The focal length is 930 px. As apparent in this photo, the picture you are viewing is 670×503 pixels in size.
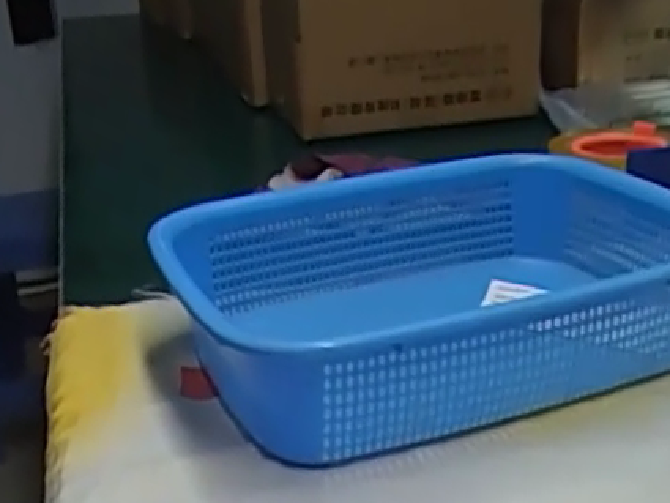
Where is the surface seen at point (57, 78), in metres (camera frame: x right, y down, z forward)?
(-0.609, -0.380, 2.024)

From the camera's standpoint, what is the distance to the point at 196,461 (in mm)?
429

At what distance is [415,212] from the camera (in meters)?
0.613

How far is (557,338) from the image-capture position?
438 millimetres

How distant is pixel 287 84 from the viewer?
1044 mm

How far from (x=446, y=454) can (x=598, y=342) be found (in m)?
0.094

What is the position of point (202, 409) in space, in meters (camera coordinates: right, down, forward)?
(-0.068, 0.080, 0.474)

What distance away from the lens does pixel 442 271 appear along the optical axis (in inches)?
24.76

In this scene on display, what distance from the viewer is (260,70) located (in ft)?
3.575

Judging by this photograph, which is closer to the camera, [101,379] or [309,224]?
[101,379]

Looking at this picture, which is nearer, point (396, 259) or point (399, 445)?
point (399, 445)

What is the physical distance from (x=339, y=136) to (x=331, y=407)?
2.108 ft

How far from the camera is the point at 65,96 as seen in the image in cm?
213.8

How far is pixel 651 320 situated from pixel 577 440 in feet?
0.237

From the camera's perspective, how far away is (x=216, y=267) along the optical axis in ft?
1.852

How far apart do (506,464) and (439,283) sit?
0.218m

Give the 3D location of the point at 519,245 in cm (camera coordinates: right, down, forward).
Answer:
(12.5, -0.4, 63.3)

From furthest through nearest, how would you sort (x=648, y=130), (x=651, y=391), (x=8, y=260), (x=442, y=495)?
(x=8, y=260) → (x=648, y=130) → (x=651, y=391) → (x=442, y=495)

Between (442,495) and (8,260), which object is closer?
(442,495)

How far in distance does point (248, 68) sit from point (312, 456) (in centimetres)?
77.4

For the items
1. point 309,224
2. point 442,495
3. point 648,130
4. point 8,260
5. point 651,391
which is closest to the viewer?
point 442,495

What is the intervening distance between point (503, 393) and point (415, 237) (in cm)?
19.8

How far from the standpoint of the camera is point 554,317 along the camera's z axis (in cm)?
42.6
